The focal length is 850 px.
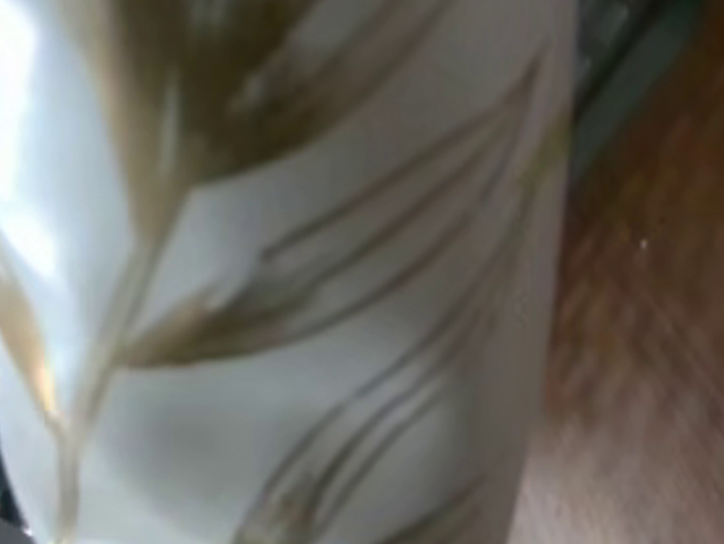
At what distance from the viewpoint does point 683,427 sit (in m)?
0.392

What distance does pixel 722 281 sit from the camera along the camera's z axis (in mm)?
404

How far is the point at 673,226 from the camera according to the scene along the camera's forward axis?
448 mm

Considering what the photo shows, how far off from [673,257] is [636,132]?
0.100 metres

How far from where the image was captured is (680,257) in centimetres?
43.5

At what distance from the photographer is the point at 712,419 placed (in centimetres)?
37.8

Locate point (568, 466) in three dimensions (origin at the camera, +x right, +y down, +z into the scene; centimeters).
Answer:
(10.7, 10.2, 45.0)

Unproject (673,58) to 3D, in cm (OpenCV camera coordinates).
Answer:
(17.5, -12.1, 50.1)

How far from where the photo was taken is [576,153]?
53.0 cm

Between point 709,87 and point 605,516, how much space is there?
0.229m

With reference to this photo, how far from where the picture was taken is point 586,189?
53.1 centimetres

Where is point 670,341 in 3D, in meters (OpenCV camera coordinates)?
(0.146, 0.034, 0.418)

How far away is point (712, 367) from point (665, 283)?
60 mm

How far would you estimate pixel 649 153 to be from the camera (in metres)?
0.489

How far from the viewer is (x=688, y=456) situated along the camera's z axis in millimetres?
382
